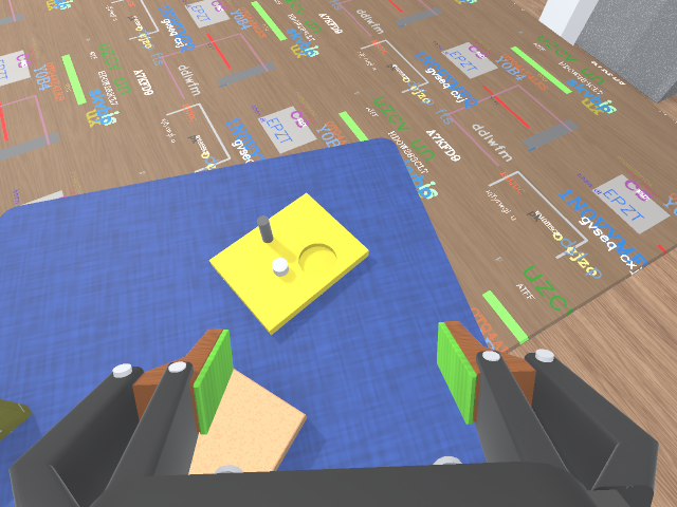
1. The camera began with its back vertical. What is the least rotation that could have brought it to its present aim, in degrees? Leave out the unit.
61
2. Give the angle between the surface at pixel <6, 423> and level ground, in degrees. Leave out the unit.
90
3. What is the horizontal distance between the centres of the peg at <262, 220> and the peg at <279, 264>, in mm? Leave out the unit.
33
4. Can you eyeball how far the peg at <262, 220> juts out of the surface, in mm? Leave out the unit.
28
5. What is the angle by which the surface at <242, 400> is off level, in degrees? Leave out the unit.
0
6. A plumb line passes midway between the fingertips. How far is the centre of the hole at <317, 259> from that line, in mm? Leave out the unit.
120
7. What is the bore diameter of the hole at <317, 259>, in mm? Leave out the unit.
33
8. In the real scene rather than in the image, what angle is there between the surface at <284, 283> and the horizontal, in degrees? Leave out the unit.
0
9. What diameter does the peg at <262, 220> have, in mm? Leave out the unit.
10
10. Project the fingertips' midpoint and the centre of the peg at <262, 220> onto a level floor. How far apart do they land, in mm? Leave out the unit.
152
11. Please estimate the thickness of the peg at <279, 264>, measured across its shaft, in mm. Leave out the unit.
13
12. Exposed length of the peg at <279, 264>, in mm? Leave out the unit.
9
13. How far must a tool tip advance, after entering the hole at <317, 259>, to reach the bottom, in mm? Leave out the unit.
6
